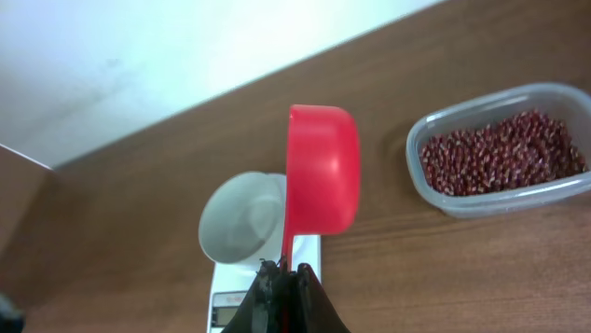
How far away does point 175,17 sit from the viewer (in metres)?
0.563

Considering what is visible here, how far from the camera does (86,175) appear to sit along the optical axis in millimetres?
797

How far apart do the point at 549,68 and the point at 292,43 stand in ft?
1.365

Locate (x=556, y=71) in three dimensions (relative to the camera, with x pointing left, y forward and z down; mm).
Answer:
(-325, 378, -119)

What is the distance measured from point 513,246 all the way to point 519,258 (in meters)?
0.012

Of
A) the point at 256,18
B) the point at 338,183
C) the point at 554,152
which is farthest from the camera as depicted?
the point at 256,18

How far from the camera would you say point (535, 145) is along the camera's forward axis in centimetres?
30.5

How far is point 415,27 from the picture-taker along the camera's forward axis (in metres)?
0.538

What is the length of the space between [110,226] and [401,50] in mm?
662

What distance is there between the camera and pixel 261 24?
575mm

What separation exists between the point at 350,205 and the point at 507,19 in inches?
20.56

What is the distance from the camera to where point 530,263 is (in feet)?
0.941

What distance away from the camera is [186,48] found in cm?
61.3

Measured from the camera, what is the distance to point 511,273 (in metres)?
0.289

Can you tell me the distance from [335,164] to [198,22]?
58.2 cm

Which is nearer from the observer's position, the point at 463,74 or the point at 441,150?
the point at 441,150

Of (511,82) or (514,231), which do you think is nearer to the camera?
(514,231)

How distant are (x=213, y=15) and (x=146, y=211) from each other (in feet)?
1.308

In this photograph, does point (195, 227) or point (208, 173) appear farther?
point (208, 173)

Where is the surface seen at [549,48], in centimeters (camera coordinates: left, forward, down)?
(-33.5, 39.9, -15.6)

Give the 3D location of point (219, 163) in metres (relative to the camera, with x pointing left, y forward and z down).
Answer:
(0.144, 0.573, -0.005)

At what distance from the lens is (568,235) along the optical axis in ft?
0.938

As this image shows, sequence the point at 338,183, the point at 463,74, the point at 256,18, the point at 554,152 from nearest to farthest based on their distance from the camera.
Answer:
the point at 338,183 → the point at 554,152 → the point at 463,74 → the point at 256,18
